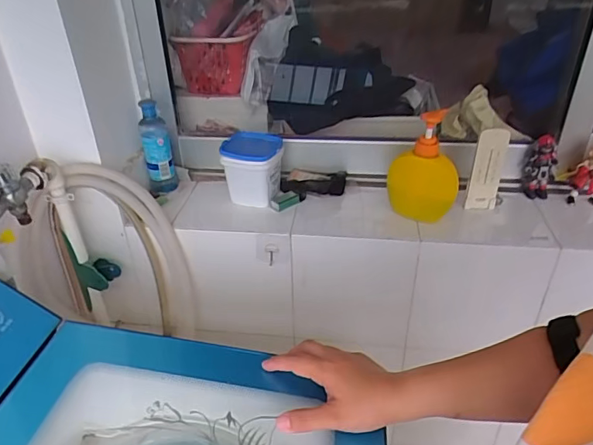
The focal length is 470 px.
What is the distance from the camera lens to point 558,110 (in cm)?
78.8

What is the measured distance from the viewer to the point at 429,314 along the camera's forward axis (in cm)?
80.1

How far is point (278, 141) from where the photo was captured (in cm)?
80.1

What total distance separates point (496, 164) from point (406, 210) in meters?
0.158

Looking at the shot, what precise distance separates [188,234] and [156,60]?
30.1 cm

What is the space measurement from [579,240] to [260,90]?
0.646 metres

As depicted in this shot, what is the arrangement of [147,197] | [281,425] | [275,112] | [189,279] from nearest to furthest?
[281,425], [147,197], [189,279], [275,112]

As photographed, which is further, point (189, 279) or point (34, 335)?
point (189, 279)

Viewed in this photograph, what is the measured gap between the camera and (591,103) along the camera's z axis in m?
0.759

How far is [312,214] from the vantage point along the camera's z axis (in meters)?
0.846

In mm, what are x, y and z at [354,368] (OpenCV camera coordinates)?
(58, 146, 468)

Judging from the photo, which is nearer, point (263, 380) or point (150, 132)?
point (263, 380)

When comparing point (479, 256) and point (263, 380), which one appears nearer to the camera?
point (263, 380)

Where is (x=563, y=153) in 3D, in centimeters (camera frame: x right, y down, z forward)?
(45.4, -11.7, 80.2)

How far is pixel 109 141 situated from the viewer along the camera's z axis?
912mm

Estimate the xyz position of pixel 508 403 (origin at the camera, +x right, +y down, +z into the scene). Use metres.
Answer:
(0.183, 0.156, 0.406)

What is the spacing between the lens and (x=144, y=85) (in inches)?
31.85

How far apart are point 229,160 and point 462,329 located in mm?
488

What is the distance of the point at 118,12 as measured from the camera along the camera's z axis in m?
0.761

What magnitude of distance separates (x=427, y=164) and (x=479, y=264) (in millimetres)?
180

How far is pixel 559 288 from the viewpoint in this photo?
0.736 metres

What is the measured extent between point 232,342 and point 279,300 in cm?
14.1

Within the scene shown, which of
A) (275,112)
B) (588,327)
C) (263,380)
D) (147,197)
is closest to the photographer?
(588,327)
